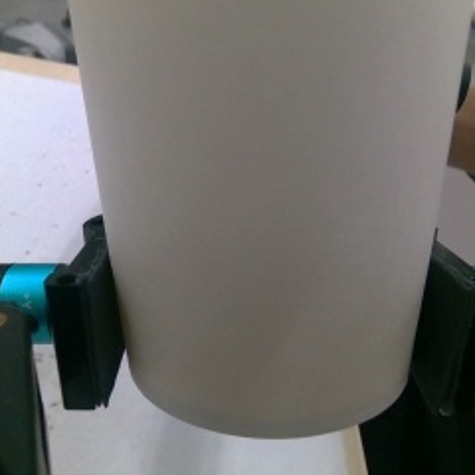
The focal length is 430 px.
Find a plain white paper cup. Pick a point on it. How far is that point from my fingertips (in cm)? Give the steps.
Where the fingertips would meet: at (255, 261), depth ≈ 11.2 cm
Plain white paper cup: at (270, 103), depth ≈ 5.7 cm
Ahead = object depth - fingertip depth = 5.7 - 11.2 = -5.5 cm
Right of the fingertips ≈ -0.3 cm
Down from the fingertips ≈ -2.4 cm
Total distance = √(ahead² + right² + down²) = √((-5.5)² + (-0.3)² + (-2.4)²) = 6.0 cm
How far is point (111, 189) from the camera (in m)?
0.07
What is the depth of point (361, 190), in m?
0.06
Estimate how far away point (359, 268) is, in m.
0.07
